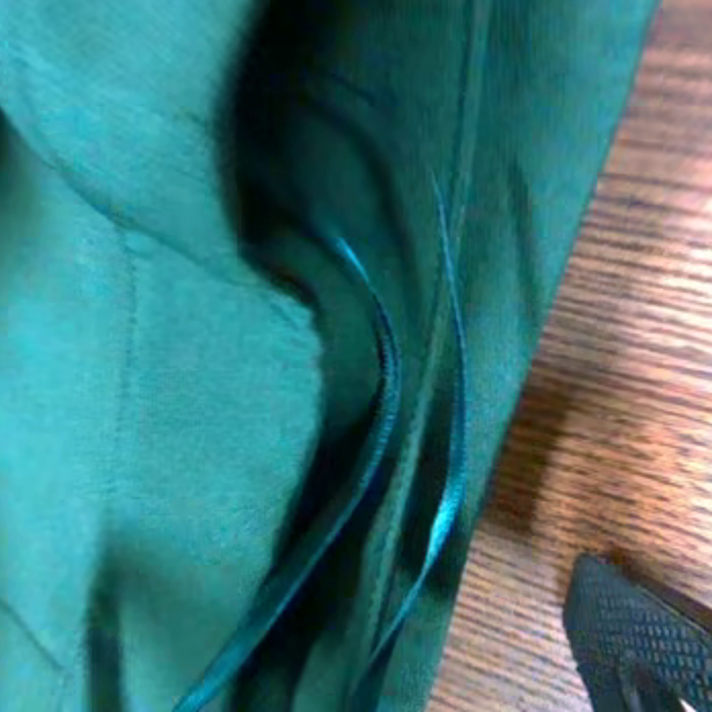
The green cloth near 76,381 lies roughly 5.6 cm from the fingertips.
